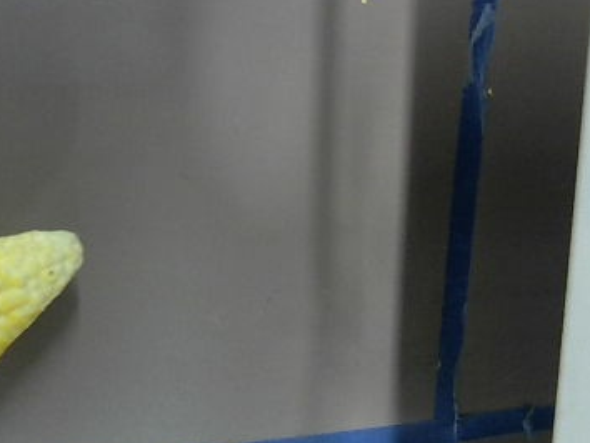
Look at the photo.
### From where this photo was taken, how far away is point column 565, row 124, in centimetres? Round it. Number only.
28

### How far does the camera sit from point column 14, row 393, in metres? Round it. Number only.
0.22

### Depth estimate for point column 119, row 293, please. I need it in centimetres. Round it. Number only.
23

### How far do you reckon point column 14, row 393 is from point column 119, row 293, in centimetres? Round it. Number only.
4

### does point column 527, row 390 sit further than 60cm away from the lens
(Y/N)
N.

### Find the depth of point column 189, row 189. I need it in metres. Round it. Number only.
0.23

